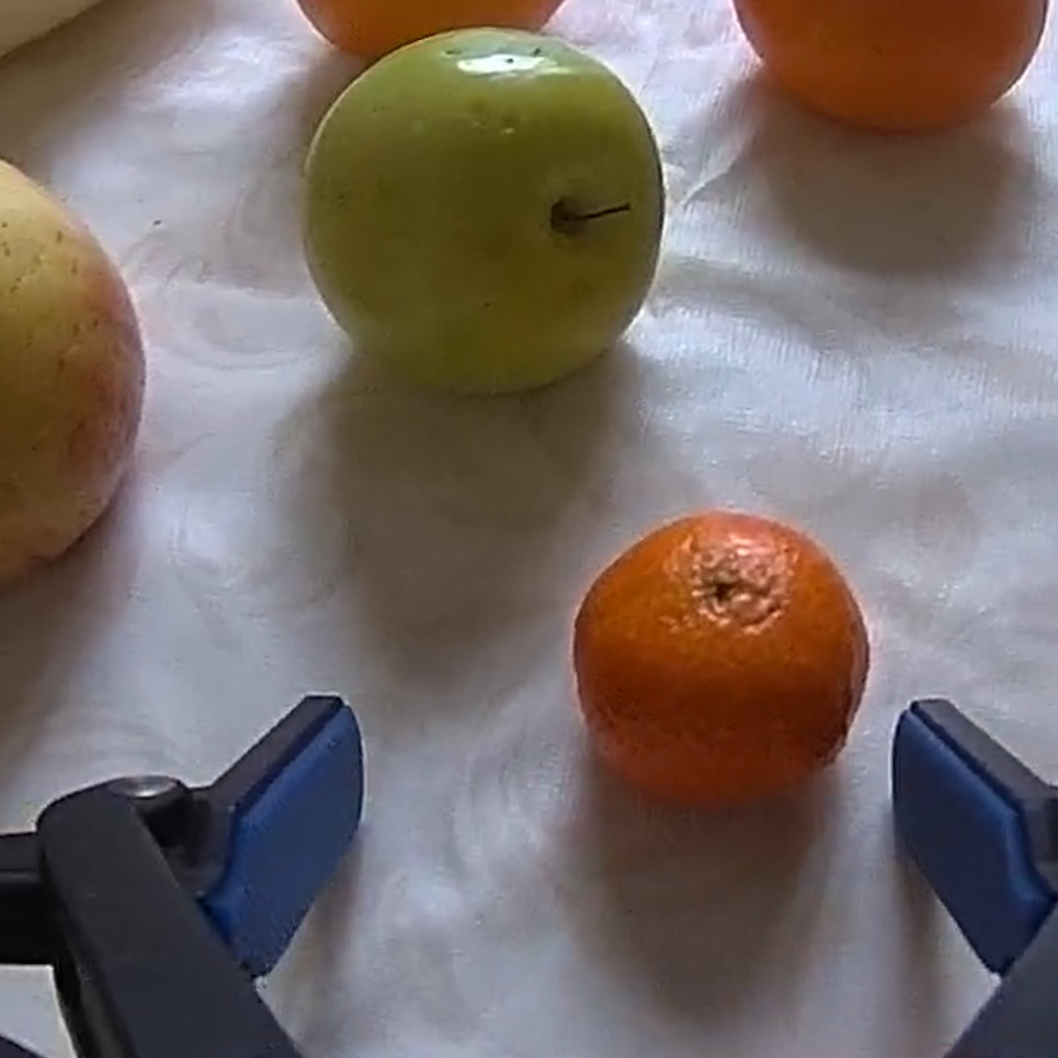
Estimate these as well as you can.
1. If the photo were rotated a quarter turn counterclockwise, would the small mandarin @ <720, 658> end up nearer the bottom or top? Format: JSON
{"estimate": "top"}
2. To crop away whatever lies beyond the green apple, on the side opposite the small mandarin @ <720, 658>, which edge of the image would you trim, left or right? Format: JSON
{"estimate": "left"}
